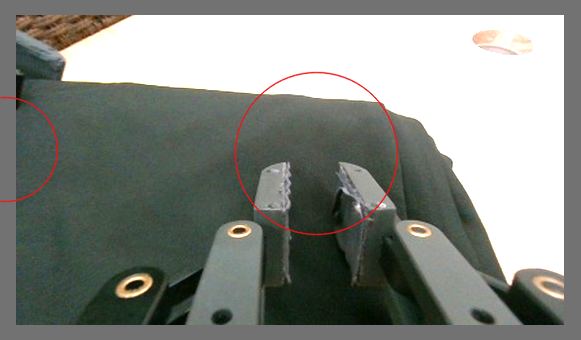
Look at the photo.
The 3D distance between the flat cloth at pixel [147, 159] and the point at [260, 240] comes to 12 cm.
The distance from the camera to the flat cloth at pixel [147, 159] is 16 cm.
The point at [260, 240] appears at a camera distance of 7 cm.
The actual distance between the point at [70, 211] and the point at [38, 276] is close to 4 cm.
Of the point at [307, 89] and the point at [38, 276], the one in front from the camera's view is the point at [38, 276].
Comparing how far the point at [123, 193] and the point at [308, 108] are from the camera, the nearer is the point at [123, 193].
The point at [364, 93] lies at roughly 22 cm from the camera.
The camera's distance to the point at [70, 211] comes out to 13 cm.
